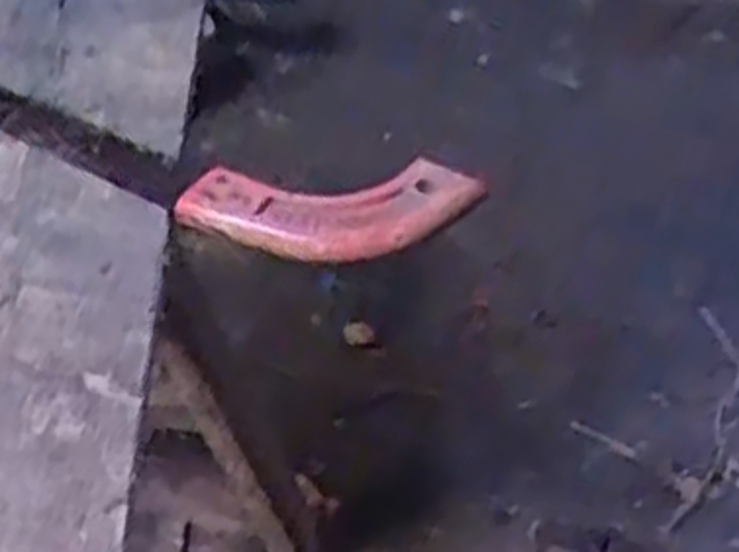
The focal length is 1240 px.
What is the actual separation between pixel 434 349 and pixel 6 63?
0.620 m

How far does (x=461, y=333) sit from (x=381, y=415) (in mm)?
146

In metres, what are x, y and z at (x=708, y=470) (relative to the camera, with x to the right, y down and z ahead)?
(0.310, 0.179, 1.159)

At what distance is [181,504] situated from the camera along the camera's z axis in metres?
1.076

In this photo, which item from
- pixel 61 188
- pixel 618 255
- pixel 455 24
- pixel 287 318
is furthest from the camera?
pixel 455 24

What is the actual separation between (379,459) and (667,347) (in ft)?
1.039

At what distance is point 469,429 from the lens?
3.819 feet

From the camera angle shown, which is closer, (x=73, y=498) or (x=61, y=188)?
(x=73, y=498)

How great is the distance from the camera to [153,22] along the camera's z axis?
0.774m

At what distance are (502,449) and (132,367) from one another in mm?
654

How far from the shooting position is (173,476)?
109.1 centimetres

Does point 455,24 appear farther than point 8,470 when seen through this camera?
Yes

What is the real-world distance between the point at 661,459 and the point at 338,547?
0.321 m

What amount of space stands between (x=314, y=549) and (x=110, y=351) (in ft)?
1.712

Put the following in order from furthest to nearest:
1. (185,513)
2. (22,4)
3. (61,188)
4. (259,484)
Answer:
(185,513), (259,484), (22,4), (61,188)

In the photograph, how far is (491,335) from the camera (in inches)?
49.65

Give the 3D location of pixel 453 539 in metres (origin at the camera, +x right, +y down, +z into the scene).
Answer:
(0.074, 0.232, 1.092)

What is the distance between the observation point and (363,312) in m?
1.240

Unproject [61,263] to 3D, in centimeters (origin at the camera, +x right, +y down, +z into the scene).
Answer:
(-15.4, -0.6, 61.1)

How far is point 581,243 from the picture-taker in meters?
1.366

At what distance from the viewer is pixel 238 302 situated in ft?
3.847

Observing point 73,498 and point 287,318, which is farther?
point 287,318

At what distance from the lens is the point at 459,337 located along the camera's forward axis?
4.123 feet
